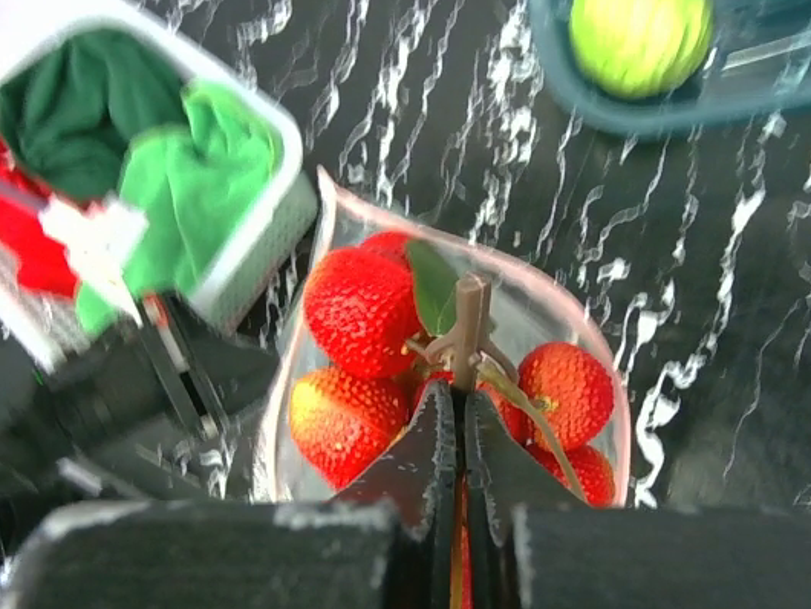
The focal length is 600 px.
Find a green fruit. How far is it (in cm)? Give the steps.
Position in the image: (643, 9)
Edges: (569, 24), (712, 24)
Apparent size = 712 - 569 = 143 px
True size ~ 9.5 cm
Depth = focal length * true size / apparent size = 600 * 9.5 / 143 = 39.9 cm
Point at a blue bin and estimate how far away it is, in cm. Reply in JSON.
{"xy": [804, 26], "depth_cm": 44.6}
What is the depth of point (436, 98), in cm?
52.5
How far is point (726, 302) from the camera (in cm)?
42.7
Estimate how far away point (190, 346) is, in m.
0.375
